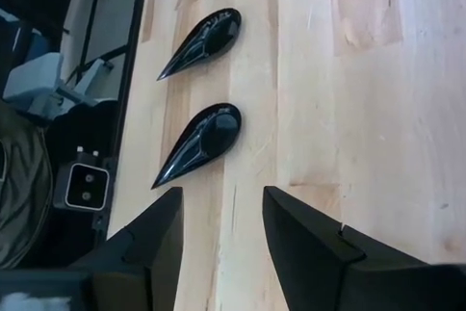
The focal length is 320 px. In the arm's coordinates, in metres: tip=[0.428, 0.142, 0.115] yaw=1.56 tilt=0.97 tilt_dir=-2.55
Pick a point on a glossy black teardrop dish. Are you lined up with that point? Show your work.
Glossy black teardrop dish: at (209, 136)
Going straight down, the gripper lands at: (341, 235)
Error right in the image: about -0.087 m
Error up in the image: about 0.085 m
Image right, in the arm's axes = (cos(yaw), sin(yaw)) = (cos(1.56), sin(1.56)) = (0.011, 1.000)
Image up, in the arm's axes = (-sin(yaw), cos(yaw)) = (-1.000, 0.011)
Move = error right * image right + error up * image up = -0.087 * (0.011, 1.000) + 0.085 * (-1.000, 0.011) = (-0.086, -0.086) m
New position = tip + move = (0.428, 0.142) + (-0.086, -0.086) = (0.342, 0.056) m
Distance to move = sqrt((-0.086)^2 + (-0.086)^2) = 0.122 m
Lined up (within 0.02 m)? 0.122 >= 0.02, so no
